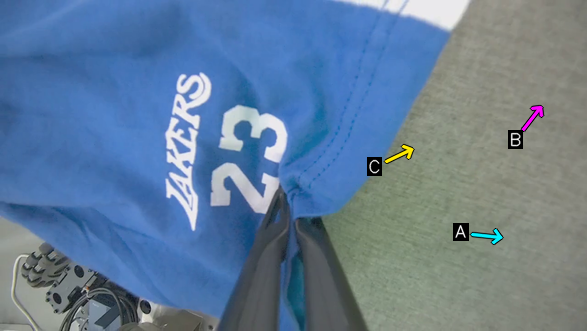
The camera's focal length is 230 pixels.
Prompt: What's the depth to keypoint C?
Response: 8.8 cm.

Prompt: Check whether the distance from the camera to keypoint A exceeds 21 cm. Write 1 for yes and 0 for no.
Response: 0

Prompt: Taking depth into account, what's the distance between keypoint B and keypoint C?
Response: 4.7 cm.

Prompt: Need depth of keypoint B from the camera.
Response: 7.7 cm.

